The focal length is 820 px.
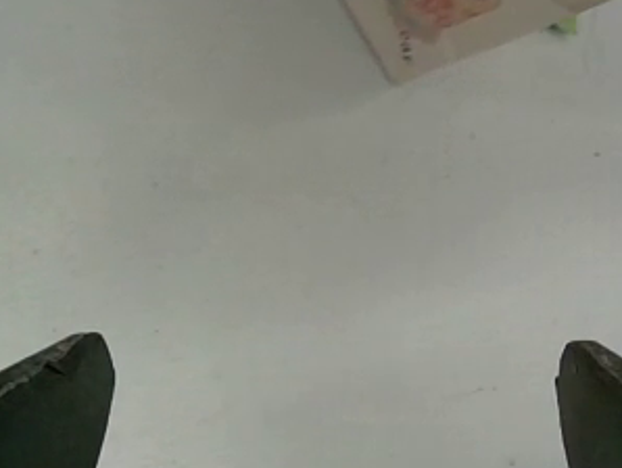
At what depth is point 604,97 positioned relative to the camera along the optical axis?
0.605 m

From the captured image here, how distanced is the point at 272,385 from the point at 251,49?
6.90 inches

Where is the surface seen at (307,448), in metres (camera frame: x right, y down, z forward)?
(-0.001, 0.111, 0.422)

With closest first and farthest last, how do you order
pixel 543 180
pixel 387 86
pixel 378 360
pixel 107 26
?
pixel 107 26 → pixel 378 360 → pixel 387 86 → pixel 543 180

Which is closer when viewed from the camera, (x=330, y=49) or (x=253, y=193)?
(x=253, y=193)

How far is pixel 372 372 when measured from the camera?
452mm

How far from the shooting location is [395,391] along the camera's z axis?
18.06 inches

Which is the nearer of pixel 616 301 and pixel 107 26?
pixel 107 26

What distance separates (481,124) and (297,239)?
16.5 centimetres

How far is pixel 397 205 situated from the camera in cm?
47.8

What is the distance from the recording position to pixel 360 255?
1.503 feet

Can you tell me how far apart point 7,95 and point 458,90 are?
27.4cm

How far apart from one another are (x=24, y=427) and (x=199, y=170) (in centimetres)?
29.9

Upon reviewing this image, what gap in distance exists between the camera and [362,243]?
0.459m

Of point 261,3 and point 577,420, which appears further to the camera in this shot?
point 261,3

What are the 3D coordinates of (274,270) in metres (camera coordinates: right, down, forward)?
(-0.018, 0.019, 0.426)

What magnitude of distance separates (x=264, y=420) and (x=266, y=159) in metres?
0.134

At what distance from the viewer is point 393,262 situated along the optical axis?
471mm

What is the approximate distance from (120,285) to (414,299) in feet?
0.578

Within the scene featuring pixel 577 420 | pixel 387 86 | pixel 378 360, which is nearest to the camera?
pixel 577 420

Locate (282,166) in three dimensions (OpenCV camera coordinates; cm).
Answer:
(-1.4, -3.6, 43.7)

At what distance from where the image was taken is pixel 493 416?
1.637 feet

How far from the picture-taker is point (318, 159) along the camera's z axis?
45.1cm
